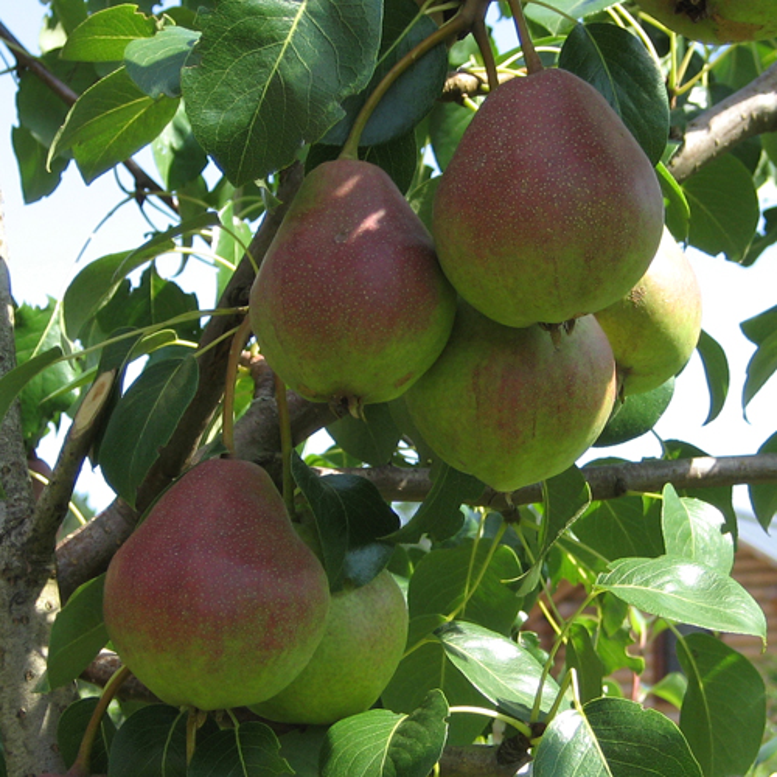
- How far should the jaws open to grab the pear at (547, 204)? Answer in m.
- Roughly 0.078 m
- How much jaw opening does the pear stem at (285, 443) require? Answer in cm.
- Roughly 0.3 cm
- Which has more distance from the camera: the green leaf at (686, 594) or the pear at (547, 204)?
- The green leaf
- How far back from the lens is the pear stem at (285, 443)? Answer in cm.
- Roughly 54.0 cm
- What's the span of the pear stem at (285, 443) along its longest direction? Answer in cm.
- Roughly 5.1 cm
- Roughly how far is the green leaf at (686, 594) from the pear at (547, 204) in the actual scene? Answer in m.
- Roughly 0.160 m
